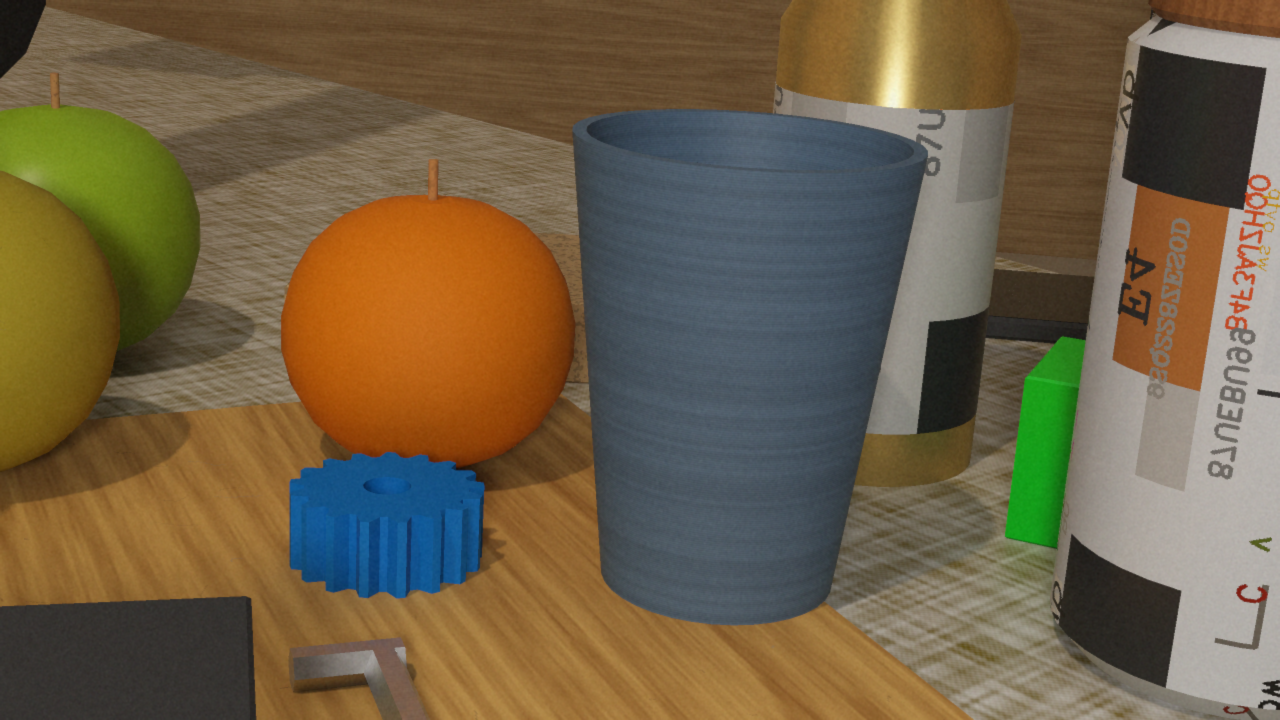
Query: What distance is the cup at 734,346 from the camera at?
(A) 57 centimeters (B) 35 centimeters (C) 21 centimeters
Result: (B) 35 centimeters
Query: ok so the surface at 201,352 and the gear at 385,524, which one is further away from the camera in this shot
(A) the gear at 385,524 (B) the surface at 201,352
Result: (B) the surface at 201,352
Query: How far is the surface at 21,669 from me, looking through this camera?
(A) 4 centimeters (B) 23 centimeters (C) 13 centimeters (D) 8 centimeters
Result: (B) 23 centimeters
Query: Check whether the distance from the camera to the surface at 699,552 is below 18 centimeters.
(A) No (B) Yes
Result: (A) No
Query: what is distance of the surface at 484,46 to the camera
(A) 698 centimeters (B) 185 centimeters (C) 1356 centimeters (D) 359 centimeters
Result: (D) 359 centimeters
